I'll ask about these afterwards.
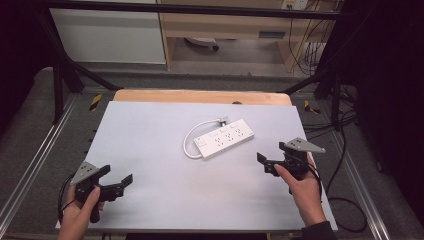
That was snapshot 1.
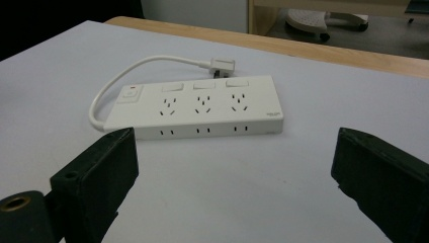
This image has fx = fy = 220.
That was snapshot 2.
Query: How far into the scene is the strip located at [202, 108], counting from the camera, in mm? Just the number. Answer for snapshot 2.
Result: 267
